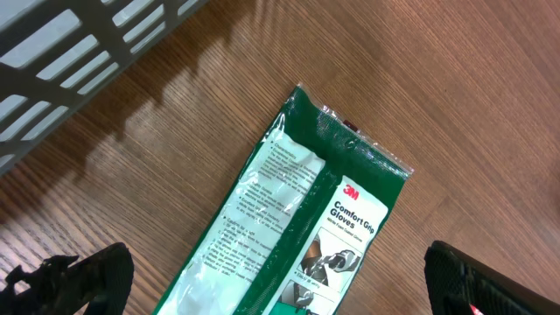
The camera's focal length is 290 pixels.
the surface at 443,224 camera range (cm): 27.9
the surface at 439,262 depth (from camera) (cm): 8.5
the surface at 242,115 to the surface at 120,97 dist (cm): 9.1
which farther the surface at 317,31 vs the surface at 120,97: surface at 317,31
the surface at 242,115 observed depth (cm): 23.1
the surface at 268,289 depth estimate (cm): 21.8
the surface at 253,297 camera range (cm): 21.6
